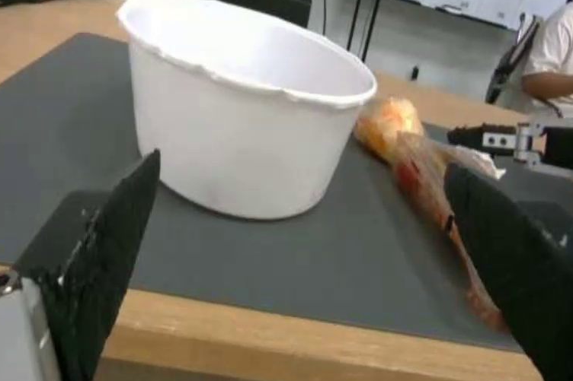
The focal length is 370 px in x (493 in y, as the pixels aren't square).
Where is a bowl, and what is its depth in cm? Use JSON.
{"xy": [250, 128], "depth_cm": 26.7}
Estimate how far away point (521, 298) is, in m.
0.093
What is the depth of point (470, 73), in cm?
309.5
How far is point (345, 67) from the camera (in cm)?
38.0
